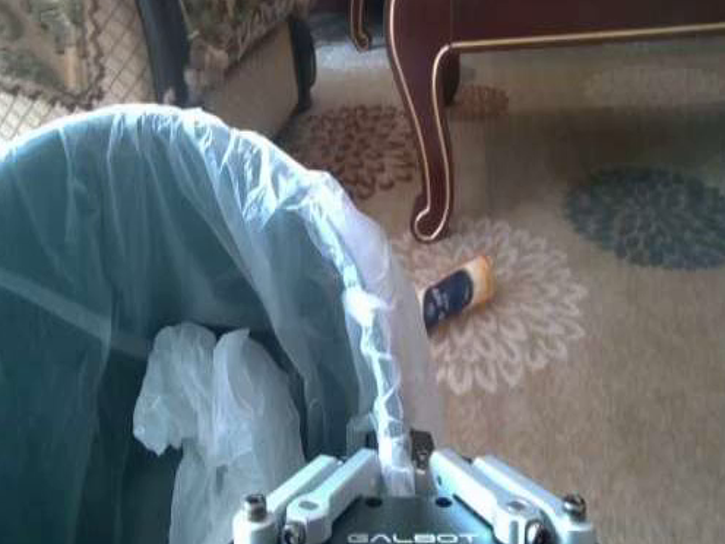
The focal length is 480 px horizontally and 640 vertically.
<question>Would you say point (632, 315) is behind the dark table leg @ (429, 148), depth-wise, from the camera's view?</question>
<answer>No.</answer>
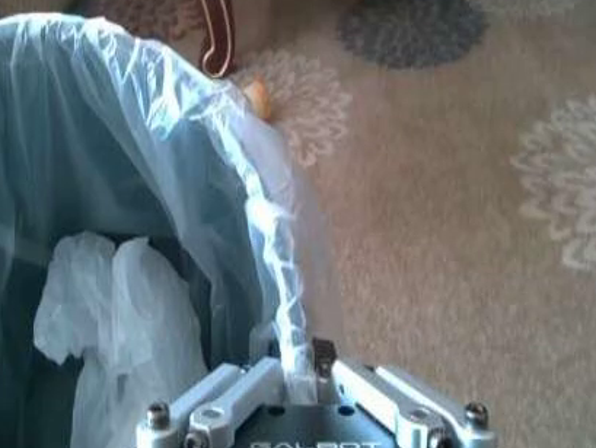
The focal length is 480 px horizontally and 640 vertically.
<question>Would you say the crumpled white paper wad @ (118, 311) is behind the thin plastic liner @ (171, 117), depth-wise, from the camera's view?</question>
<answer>Yes.</answer>
